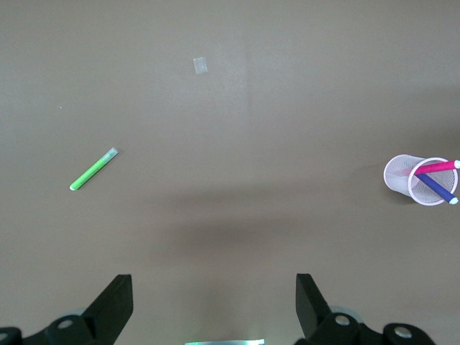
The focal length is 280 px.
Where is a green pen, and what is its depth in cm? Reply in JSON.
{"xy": [99, 164], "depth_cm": 59.8}
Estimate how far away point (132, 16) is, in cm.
55.1
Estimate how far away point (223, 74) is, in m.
0.567
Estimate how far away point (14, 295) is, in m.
0.662
